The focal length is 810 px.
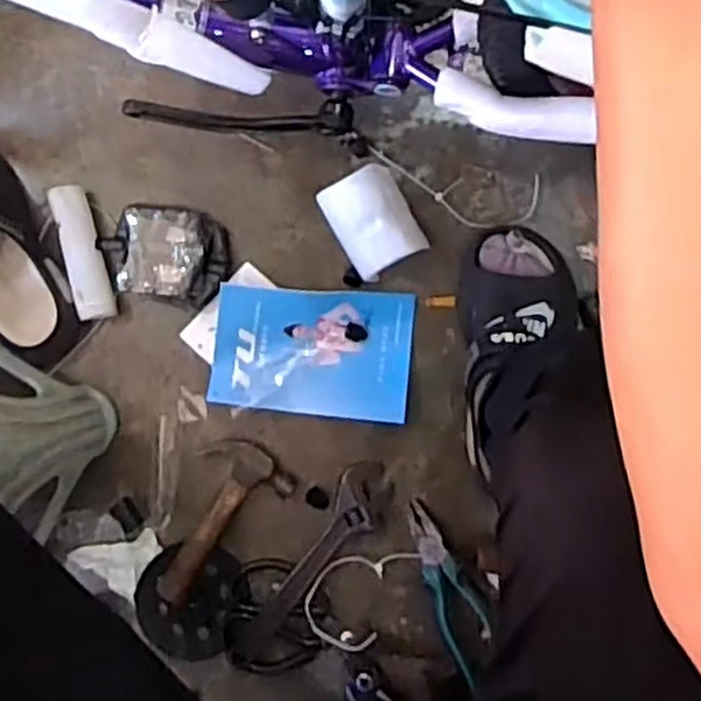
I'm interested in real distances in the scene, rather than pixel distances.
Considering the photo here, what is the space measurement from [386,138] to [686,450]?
2.106 feet

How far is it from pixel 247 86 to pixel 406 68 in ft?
0.44

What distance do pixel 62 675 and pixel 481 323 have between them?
480 mm

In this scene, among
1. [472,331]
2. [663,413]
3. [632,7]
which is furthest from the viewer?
[472,331]

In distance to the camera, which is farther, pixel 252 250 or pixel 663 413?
pixel 252 250

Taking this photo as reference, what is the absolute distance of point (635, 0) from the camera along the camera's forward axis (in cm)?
24.6

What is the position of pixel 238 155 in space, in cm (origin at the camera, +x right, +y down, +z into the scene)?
(-12.9, -22.1, 87.5)

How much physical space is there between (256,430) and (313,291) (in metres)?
0.16

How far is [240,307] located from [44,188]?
0.27 meters

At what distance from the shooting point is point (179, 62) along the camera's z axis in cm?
62.7

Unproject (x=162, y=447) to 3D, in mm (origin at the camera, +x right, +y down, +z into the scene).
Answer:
(-205, 97, 871)

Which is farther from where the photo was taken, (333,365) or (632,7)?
(333,365)

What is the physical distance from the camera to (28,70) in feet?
2.87

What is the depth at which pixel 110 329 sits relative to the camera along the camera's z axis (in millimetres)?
886

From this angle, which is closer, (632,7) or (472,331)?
(632,7)

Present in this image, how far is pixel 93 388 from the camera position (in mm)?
883

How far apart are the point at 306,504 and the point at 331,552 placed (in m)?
0.05

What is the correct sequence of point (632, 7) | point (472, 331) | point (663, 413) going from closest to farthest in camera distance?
point (632, 7) → point (663, 413) → point (472, 331)

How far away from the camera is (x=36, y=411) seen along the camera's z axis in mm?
764

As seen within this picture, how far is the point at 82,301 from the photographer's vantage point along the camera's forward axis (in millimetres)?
859

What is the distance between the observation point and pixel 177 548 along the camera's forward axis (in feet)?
2.89

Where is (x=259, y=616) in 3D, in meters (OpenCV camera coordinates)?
(-0.100, 0.265, 0.876)

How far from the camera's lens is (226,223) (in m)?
0.89
